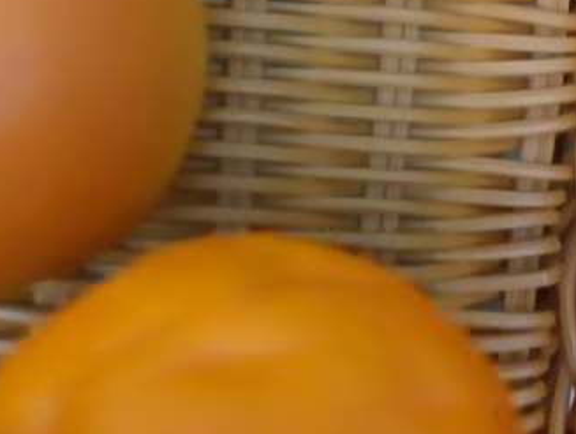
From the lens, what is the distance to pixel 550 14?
177mm

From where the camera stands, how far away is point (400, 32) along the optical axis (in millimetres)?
174

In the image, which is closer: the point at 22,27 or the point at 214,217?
the point at 22,27

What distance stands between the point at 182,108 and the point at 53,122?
0.021m

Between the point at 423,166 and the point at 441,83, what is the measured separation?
14 millimetres

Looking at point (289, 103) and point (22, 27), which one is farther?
point (289, 103)

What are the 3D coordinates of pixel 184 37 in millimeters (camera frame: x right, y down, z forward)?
(-13, -22, 132)

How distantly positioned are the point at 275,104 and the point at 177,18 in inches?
1.68

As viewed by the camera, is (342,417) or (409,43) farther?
(409,43)

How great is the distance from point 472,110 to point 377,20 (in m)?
0.022

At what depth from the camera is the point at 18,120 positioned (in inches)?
4.53

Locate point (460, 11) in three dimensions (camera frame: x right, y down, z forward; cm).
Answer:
(2.8, -3.3, 17.5)

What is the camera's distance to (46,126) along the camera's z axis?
4.63 inches

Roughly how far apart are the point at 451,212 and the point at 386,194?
0.012 m

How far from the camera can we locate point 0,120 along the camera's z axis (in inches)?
4.49

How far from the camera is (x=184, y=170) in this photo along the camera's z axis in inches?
6.71

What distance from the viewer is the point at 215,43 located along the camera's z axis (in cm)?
17.0

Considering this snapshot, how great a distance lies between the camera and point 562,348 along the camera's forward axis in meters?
0.182

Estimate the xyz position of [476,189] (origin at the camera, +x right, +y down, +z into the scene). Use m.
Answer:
(0.031, -0.004, 0.177)

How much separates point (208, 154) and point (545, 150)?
5.5cm

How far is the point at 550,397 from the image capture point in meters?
0.184
